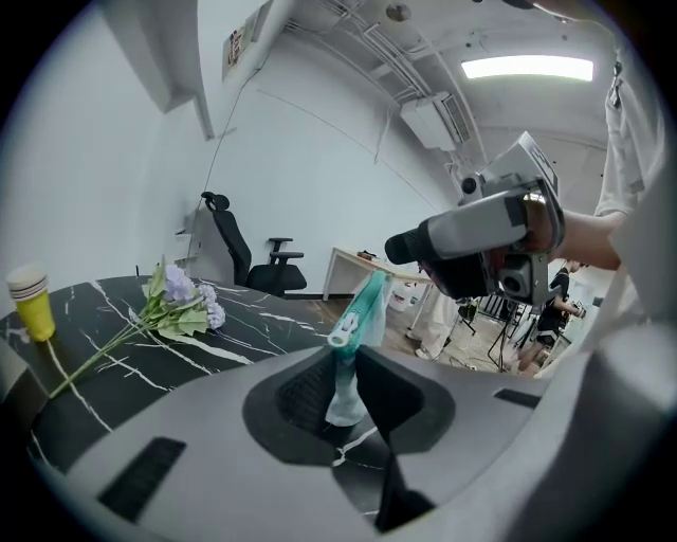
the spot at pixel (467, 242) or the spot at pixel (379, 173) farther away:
The spot at pixel (379, 173)
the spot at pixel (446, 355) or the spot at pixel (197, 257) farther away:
The spot at pixel (446, 355)
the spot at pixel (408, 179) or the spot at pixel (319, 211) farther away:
The spot at pixel (408, 179)
